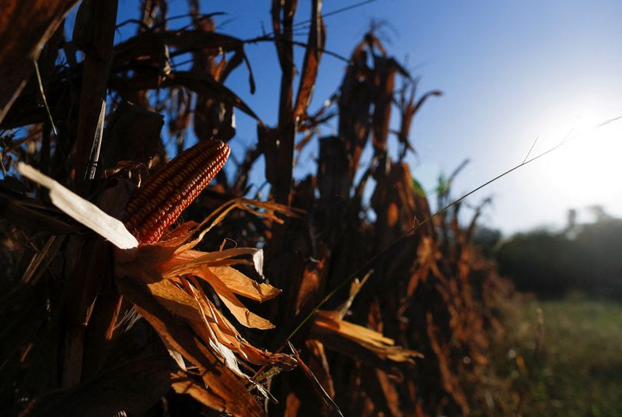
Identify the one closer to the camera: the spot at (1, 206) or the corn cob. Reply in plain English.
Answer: It's the spot at (1, 206).
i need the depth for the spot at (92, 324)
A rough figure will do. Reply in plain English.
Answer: Looks like 44 cm.
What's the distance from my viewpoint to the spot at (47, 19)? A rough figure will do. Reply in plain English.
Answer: Estimated at 33 cm.
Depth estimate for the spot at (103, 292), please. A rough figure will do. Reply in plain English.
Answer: Approximately 44 cm.
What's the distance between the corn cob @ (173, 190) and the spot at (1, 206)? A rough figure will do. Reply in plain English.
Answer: Somewhere around 15 cm.
